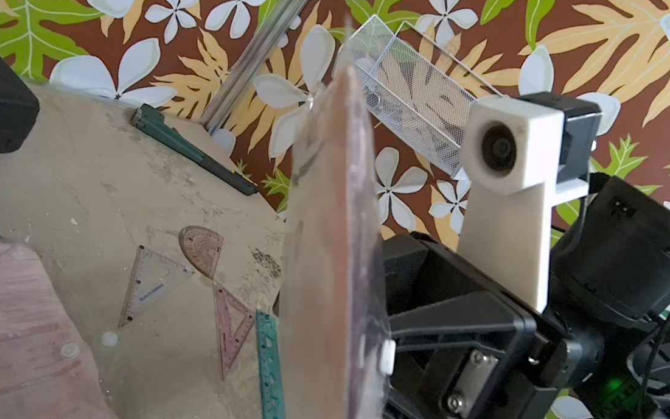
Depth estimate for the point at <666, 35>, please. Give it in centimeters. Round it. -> The camera is 61 cm from the point at <666, 35>.
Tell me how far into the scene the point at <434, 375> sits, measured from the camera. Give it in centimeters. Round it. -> I'd estimate 17 cm.
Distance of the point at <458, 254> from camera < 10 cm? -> No.
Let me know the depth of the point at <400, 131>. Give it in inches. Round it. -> That's 26 in.
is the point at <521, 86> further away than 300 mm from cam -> Yes.
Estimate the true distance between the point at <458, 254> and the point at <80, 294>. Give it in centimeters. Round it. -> Roughly 32 cm.
